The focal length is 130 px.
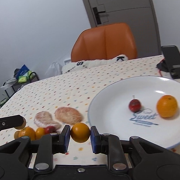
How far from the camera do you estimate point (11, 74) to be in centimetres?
199.1

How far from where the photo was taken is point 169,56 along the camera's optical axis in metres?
0.342

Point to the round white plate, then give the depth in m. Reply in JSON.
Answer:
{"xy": [112, 97], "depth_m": 0.284}

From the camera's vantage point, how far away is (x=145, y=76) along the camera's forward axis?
28.9cm

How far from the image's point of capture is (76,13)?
4.893ft

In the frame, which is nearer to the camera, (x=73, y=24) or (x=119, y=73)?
(x=119, y=73)

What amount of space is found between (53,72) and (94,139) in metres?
1.635

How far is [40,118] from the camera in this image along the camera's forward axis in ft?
0.950

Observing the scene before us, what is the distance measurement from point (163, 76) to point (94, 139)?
13.07 inches

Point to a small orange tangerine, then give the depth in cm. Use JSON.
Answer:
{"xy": [80, 132], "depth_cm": 12.5}

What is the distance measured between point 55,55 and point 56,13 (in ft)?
1.971

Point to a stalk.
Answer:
[134, 97]

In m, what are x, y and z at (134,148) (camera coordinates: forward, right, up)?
(0.076, 0.029, -0.037)

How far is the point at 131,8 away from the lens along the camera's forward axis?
137.8cm

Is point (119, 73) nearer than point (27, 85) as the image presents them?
Yes

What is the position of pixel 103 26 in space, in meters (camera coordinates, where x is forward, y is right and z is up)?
(0.850, 0.100, 0.451)

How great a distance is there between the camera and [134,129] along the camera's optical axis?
0.211 m

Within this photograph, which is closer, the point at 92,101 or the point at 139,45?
the point at 92,101

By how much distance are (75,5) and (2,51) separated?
4.593 ft

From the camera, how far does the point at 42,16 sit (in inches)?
59.95
